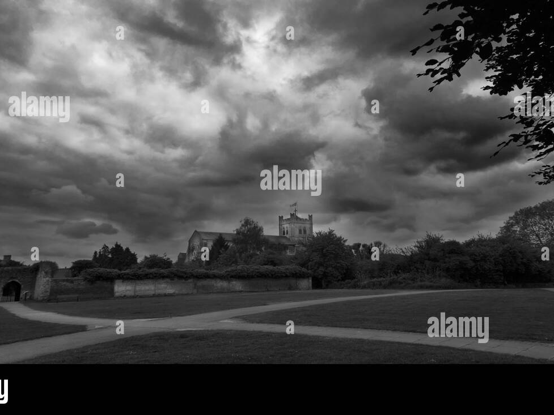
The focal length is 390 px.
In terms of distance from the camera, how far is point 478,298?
22.2m

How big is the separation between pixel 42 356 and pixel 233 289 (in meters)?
34.4

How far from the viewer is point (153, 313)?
62.8 ft

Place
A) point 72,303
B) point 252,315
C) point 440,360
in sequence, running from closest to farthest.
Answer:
point 440,360, point 252,315, point 72,303

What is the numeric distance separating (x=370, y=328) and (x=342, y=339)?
7.71ft

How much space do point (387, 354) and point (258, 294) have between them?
28123 mm

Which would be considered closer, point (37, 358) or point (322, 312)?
point (37, 358)

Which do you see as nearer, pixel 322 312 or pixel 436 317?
pixel 436 317

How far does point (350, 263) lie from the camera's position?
51.3m

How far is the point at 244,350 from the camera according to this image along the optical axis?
8.37 metres

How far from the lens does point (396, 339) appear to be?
9664 mm

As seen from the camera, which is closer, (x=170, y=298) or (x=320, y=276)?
(x=170, y=298)

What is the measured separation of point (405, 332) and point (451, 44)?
792 cm

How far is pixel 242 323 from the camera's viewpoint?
14.1 meters

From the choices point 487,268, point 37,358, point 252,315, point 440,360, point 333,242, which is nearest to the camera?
point 440,360

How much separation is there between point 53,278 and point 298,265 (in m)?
27.7

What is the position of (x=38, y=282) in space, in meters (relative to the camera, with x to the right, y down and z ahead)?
(-20.76, 6.59, 35.17)

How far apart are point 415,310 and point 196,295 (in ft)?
75.8

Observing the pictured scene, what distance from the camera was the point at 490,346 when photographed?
27.6 feet

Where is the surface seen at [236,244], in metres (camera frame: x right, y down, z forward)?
(-7.98, 7.40, 79.21)

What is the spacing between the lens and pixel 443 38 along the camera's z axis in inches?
203

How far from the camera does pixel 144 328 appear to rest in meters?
13.5
